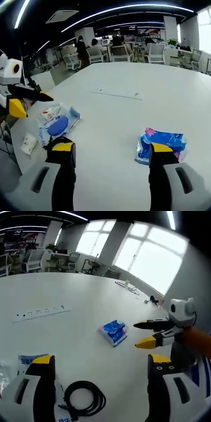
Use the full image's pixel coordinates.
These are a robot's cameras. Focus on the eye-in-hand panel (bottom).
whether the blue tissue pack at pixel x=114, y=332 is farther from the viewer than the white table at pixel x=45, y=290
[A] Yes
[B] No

B

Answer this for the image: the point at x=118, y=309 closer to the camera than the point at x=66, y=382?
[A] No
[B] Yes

A

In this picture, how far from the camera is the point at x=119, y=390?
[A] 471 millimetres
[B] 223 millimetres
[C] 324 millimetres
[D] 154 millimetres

B

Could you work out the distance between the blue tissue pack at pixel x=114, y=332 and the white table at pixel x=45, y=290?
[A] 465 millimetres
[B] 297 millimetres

A

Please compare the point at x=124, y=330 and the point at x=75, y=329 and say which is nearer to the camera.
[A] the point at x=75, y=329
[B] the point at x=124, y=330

A

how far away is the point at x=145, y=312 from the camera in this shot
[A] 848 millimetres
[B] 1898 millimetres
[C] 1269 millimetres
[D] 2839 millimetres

A

